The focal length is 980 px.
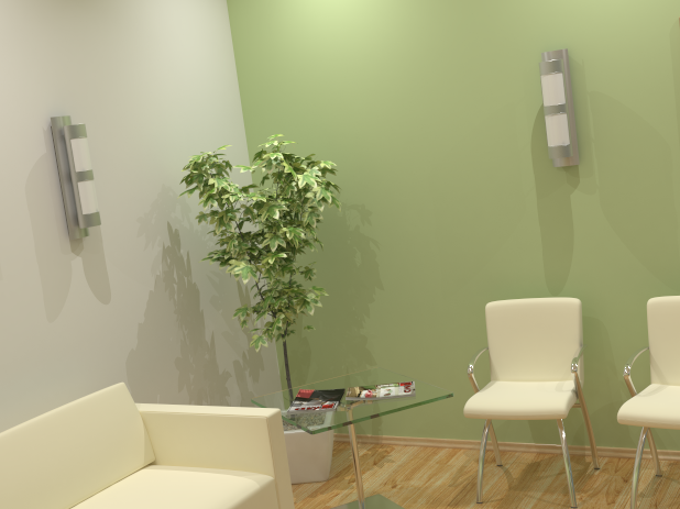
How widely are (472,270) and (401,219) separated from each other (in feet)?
1.64

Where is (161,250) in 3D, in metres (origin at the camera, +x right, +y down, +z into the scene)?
(-0.95, -0.02, 5.15)

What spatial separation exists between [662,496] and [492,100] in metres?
2.12

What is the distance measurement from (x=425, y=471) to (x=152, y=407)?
64.6 inches

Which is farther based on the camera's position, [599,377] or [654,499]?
[599,377]

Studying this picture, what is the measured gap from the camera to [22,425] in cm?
386

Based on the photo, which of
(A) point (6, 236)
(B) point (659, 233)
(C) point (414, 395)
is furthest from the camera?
(B) point (659, 233)

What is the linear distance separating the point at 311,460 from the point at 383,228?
1.36 meters

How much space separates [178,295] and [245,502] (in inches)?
64.9

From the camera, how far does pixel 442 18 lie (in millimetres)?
5199

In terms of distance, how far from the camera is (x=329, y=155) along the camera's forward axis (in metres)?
5.67

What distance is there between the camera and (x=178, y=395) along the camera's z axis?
5.22 meters

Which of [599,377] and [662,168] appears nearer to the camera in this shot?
[662,168]

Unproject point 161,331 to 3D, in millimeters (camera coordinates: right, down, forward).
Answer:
(-946, 407, 5120)

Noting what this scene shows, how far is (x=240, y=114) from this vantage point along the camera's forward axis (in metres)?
5.87

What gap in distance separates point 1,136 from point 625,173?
298 centimetres

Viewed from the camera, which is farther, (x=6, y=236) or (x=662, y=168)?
(x=662, y=168)

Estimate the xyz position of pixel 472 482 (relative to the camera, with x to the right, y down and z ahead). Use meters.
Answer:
(0.68, 1.17, 5.07)

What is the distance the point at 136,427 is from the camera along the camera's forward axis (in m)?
4.34

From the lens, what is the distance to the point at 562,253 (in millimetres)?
5122

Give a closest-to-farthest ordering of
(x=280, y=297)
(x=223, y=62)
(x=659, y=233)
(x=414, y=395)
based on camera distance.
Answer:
(x=414, y=395) → (x=659, y=233) → (x=280, y=297) → (x=223, y=62)

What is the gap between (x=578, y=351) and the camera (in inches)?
190

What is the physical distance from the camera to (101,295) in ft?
15.6
